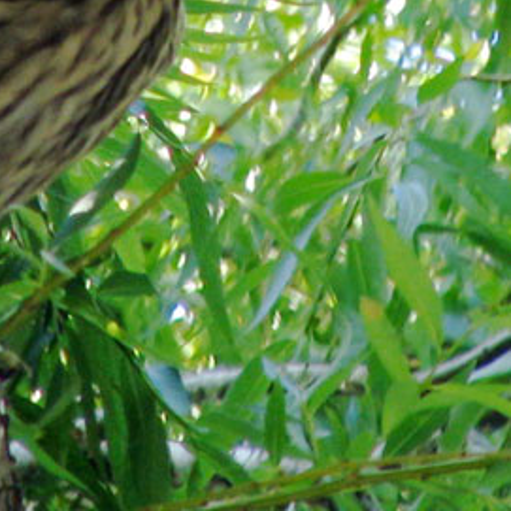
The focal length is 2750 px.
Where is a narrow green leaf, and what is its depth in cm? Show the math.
Location: (208, 264)
Opposite edges: (180, 151), (229, 361)
Size in pixels = sqrt((229 - 180)^2 + (361 - 151)^2) = 216 px
Physical size ≈ 8.5 cm
Depth = focal length * physical size / size in pixels = 2750 * 8.5 / 216 = 108.2 cm
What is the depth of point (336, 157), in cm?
114.7
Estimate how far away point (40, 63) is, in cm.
111.1
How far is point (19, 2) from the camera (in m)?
1.120
